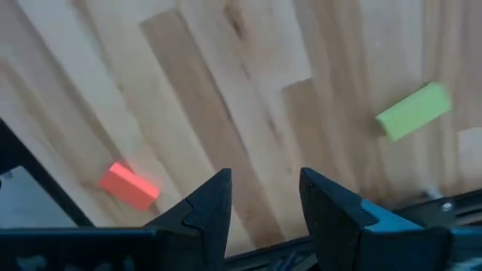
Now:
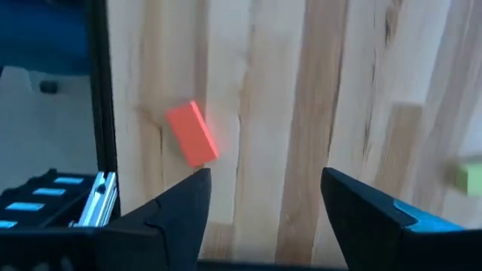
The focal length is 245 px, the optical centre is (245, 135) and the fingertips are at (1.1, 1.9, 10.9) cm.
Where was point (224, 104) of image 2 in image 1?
[140, 153]
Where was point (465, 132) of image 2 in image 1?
[368, 82]
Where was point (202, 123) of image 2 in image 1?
[130, 178]
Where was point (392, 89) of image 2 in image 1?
[272, 78]
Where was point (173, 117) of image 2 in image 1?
[105, 181]
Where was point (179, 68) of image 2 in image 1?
[89, 143]
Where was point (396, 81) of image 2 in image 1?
[272, 69]
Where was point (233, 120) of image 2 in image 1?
[155, 163]
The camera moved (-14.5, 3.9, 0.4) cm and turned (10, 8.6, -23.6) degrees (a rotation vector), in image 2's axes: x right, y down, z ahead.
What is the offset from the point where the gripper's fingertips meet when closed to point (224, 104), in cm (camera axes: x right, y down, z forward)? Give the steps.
Match in image 1: (140, 153)
Lens distortion: small
With the camera's turn undone = (140, 153) rotated by (-10, -8.6, 23.6) degrees = (85, 143)
Disparity in x = 85 - 224 = -139 px
Pixels from centre = 85 - 245 = -160 px
Depth = (focal length * move right - pixels from centre * move ahead) / disparity = (245 * (-14.5) - (-160) * 0.4) / (-139) = (-3552.5 - (-64)) / (-139) = -3488.5 / (-139) = 25.1 cm
Right of the camera = (x - centre x) * depth / focal length = (224 - 245) * 25.1 / 245 = -2.2 cm
Down from the camera = (y - centre y) * depth / focal length = (104 - 135) * 25.1 / 245 = -3.2 cm
Offset = (right, down, depth) - fingertips = (-2.2, -3.2, 25.1) - (1.1, 1.9, 10.9) = (-3.3, -5.1, 14.2) cm
Would closing now pinch that exact spot? no
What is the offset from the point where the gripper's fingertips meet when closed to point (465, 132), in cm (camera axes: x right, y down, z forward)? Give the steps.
Match in image 1: (368, 82)
Lens distortion: small
With the camera's turn undone = (368, 82) rotated by (-10, -8.6, 23.6) degrees = (327, 169)
Disparity in x = 327 - 465 = -138 px
Pixels from centre = 327 - 245 = 82 px
Depth = (focal length * move right - pixels from centre * move ahead) / disparity = (245 * (-14.5) - 82 * 0.4) / (-138) = (-3552.5 - 32.8) / (-138) = -3585.3 / (-138) = 26.0 cm
Right of the camera ~ 23.7 cm
Down from the camera ~ -0.3 cm
Offset = (right, down, depth) - fingertips = (23.7, -0.3, 26.0) - (1.1, 1.9, 10.9) = (22.6, -2.2, 15.1) cm
Would closing now pinch that exact spot? no
